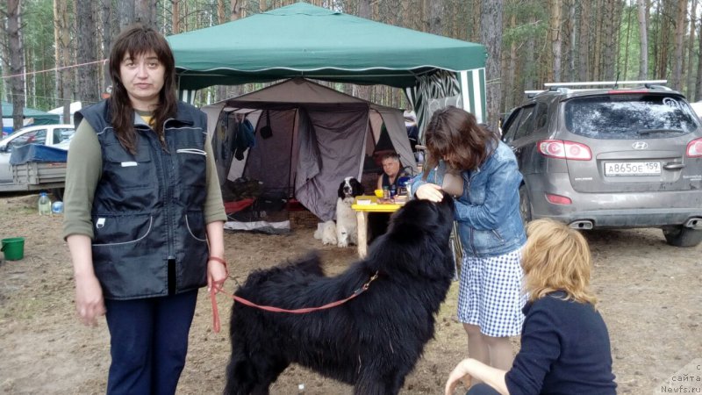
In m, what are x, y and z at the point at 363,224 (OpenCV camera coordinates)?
(0.14, 0.30, 5.78)

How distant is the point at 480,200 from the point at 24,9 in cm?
3909

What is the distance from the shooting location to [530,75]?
81.7ft

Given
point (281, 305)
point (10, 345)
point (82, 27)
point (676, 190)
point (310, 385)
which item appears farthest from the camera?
point (82, 27)

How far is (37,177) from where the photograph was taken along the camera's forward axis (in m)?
10.2

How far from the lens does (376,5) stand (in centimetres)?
2533

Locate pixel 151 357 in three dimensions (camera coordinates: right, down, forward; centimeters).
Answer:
(-75, 60, 195)

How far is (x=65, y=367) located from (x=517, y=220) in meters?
3.10

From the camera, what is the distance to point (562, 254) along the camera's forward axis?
69.3 inches

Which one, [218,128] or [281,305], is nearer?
[281,305]

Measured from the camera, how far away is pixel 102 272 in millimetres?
1766

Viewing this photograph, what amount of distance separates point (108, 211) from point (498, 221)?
162 centimetres

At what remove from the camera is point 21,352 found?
12.4ft

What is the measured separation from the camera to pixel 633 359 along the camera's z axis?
135 inches

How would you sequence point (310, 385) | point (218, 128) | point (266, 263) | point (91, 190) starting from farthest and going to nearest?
point (218, 128) > point (266, 263) > point (310, 385) > point (91, 190)

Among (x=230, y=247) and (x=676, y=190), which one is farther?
(x=230, y=247)

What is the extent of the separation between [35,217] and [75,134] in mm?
8853

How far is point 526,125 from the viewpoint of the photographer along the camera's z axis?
20.3 ft

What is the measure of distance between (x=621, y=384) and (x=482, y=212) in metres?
1.65

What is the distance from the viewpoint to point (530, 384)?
1.70 meters

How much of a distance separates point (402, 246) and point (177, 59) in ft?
12.0

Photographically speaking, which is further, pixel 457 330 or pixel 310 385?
pixel 457 330

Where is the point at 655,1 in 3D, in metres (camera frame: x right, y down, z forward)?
(14.56, -9.39, 24.95)
